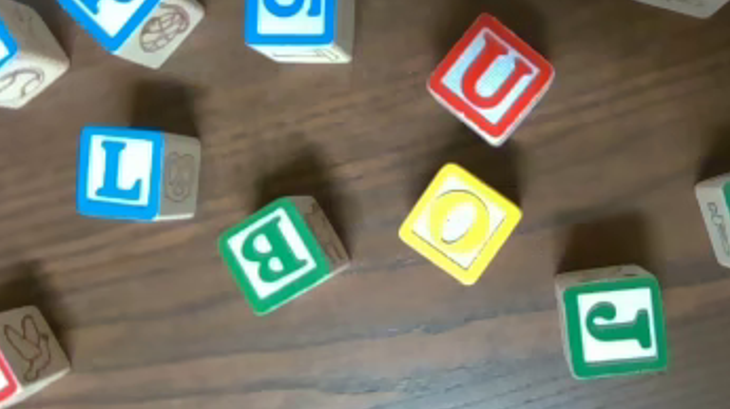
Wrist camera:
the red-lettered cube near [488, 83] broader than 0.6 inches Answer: Yes.
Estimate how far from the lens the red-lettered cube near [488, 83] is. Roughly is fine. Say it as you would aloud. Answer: Nine inches.
